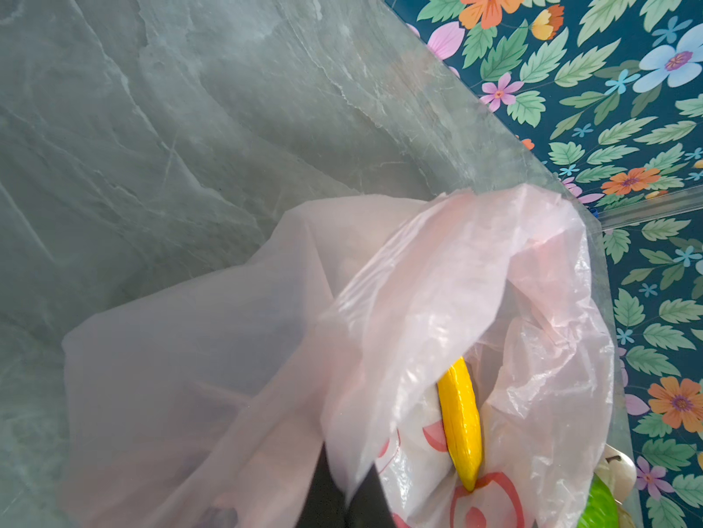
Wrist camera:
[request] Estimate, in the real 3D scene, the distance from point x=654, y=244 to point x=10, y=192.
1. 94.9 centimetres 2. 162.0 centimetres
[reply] 1
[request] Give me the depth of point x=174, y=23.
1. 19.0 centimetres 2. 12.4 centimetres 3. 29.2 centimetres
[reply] 1
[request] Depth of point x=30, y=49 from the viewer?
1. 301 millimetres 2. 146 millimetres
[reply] 2
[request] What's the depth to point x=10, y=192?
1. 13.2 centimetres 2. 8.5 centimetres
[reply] 1
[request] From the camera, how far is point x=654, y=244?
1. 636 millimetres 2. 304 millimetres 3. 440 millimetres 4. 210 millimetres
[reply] 1
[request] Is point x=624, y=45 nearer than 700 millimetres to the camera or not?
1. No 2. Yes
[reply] 2
